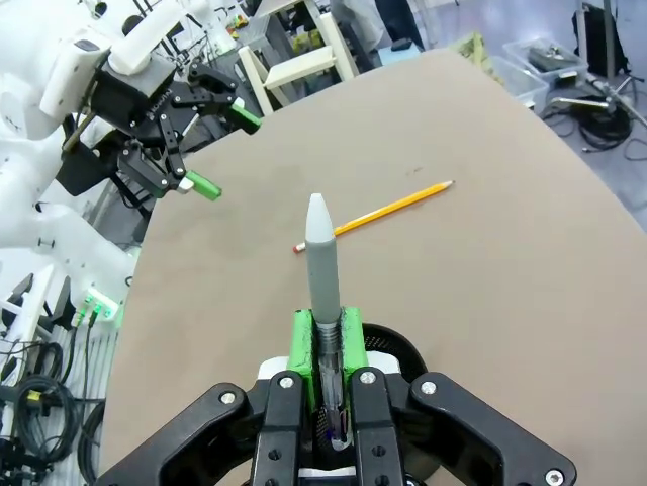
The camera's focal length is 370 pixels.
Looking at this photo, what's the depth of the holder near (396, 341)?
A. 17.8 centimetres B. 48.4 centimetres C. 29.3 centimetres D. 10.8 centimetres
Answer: A.
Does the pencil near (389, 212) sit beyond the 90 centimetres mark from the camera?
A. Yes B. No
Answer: B.
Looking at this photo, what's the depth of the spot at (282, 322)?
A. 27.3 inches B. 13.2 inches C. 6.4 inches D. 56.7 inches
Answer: B.
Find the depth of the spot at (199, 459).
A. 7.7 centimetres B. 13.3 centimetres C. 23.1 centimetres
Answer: A.
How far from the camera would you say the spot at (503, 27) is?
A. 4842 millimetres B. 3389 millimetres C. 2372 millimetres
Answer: C.
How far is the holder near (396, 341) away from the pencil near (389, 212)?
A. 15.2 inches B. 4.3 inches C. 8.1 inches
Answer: C.
